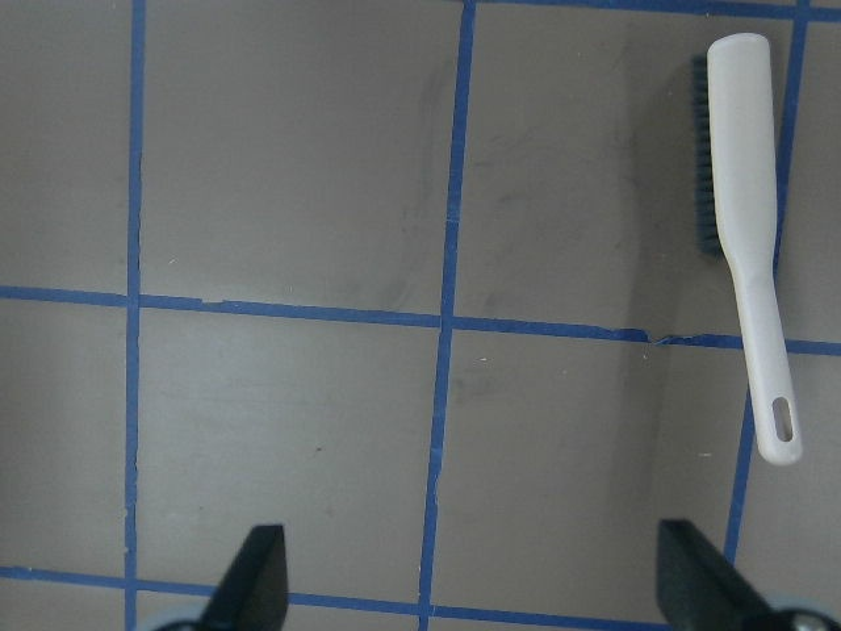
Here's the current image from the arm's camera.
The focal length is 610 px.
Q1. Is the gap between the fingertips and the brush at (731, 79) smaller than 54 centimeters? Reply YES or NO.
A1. YES

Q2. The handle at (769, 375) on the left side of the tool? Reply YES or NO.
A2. NO

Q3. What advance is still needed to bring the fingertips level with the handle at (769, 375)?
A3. 8.9 inches

